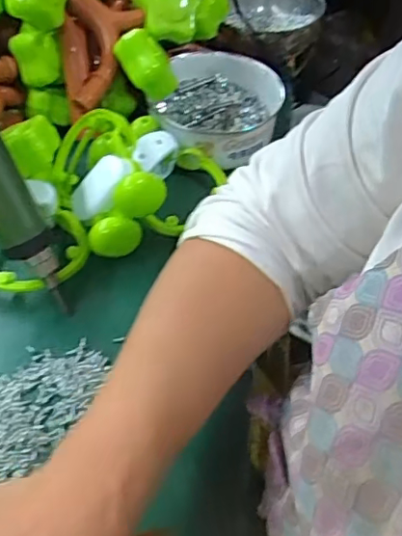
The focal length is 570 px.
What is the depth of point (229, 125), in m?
0.583
